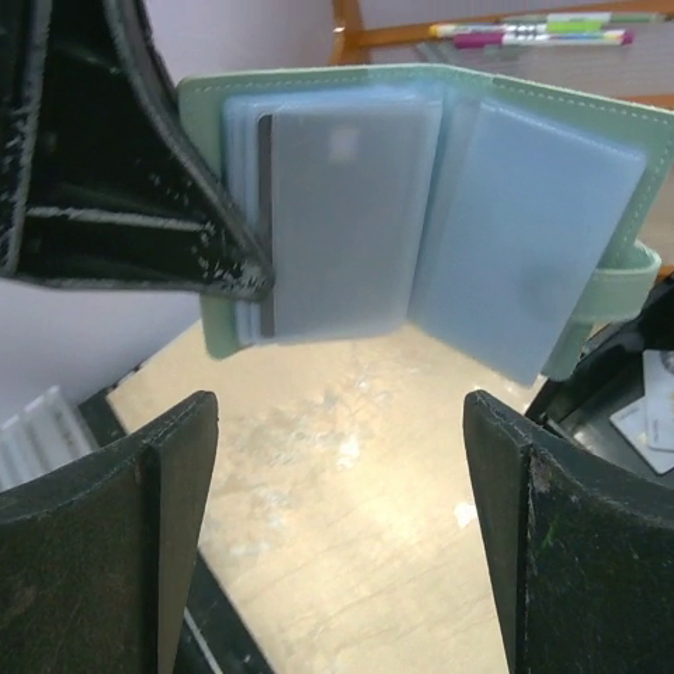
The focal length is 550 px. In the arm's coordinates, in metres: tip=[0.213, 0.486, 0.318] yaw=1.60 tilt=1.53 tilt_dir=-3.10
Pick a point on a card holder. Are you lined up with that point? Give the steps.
Card holder: pixel (447, 184)
Going straight down, the gripper lands at: (450, 612)
Error right in the image ≈ 0.038 m
Error up in the image ≈ 0.076 m
Image right, in the arm's axes = (cos(yaw), sin(yaw)) = (cos(1.60), sin(1.60)) = (-0.029, 1.000)
Image up, in the arm's axes = (-sin(yaw), cos(yaw)) = (-1.000, -0.029)
Move = error right × image right + error up × image up = 0.038 × (-0.029, 1.000) + 0.076 × (-1.000, -0.029) = (-0.077, 0.036) m
New position = tip + move = (0.213, 0.486) + (-0.077, 0.036) = (0.136, 0.522) m
Length of the move = √((-0.077)² + 0.036²) = 0.085 m
Lined up (within 0.02 m)? 0.085 ≥ 0.02, so no
